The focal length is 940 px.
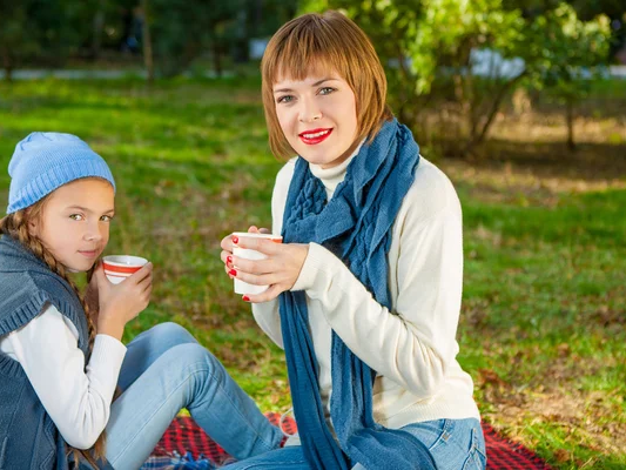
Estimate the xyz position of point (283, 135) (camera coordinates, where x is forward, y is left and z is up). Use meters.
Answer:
(2.90, 0.09, 0.31)

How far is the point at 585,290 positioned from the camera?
5.98 metres

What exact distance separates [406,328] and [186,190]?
6488 mm

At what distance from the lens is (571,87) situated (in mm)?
9680

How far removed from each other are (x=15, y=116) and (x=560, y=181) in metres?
7.47

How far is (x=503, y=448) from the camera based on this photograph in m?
3.80

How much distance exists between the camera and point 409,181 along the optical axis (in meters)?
2.60

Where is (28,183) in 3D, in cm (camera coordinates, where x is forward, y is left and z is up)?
(272, 83, 15)

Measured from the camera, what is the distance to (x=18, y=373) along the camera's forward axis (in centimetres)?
265

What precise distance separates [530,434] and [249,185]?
18.2 ft

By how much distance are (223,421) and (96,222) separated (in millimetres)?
797

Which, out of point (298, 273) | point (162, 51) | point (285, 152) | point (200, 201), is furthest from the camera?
point (162, 51)

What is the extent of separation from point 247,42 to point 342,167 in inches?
855

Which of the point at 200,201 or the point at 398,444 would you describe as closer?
the point at 398,444

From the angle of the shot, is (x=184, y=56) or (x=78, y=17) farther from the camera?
(x=78, y=17)

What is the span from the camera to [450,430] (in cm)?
262

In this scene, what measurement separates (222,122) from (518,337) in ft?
29.5

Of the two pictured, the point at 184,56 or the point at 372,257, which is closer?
the point at 372,257

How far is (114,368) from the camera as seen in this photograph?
106 inches

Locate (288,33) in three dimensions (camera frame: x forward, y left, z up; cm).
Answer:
(264, 7, 57)

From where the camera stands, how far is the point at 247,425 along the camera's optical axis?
3132 millimetres

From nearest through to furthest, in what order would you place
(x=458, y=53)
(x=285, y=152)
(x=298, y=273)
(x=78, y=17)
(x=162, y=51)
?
(x=298, y=273) → (x=285, y=152) → (x=458, y=53) → (x=162, y=51) → (x=78, y=17)

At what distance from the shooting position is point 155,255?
258 inches
